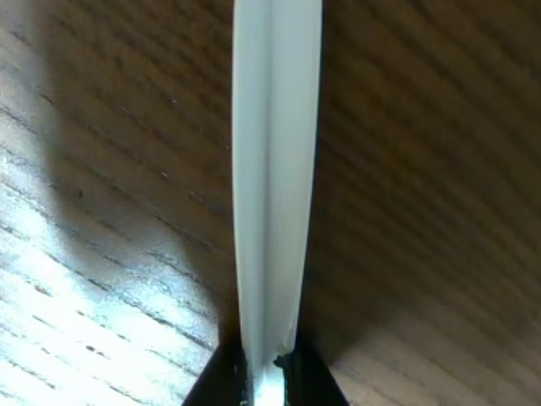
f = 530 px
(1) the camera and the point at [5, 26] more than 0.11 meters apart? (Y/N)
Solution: N.
